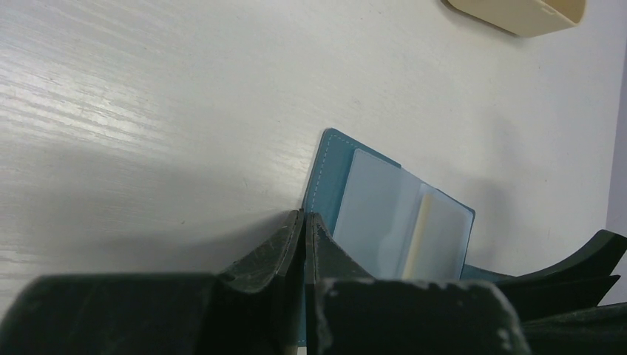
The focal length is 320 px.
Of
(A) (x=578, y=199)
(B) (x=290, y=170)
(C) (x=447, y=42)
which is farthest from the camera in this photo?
(A) (x=578, y=199)

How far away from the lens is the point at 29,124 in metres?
0.092

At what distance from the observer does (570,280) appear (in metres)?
0.218

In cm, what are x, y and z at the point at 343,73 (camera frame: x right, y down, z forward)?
(1.3, -5.6, 16.8)

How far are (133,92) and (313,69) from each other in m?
0.081

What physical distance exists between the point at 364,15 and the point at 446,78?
0.088m

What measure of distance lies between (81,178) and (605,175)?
0.738m

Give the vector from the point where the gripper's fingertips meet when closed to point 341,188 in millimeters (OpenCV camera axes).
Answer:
(17, -12, 19)

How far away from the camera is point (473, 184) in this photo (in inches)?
10.26

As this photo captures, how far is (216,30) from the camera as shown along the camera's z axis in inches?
4.93

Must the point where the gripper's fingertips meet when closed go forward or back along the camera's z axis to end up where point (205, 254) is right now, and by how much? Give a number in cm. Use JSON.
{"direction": "back", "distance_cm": 2.3}

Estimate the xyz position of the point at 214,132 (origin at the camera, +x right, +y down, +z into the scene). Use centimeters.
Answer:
(-4.1, -2.0, 12.7)

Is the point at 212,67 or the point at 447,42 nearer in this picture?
the point at 212,67

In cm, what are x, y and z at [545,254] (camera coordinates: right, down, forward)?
(27.2, 8.7, 38.0)

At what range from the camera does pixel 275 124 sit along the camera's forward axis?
0.144 metres

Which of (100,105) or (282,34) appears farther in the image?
(282,34)

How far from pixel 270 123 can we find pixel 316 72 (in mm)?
37

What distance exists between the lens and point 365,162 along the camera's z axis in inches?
7.07

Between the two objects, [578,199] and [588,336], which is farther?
[578,199]

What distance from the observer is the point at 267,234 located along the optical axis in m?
0.144

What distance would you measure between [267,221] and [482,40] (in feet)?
0.772

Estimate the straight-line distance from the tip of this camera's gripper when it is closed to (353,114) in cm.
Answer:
6.2

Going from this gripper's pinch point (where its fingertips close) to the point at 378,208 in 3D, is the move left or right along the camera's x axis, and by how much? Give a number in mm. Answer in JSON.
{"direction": "right", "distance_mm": 40}

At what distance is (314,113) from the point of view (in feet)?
0.517

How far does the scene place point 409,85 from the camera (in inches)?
7.96

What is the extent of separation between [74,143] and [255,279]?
7.6 centimetres

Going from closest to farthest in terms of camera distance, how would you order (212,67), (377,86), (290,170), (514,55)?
(212,67), (290,170), (377,86), (514,55)
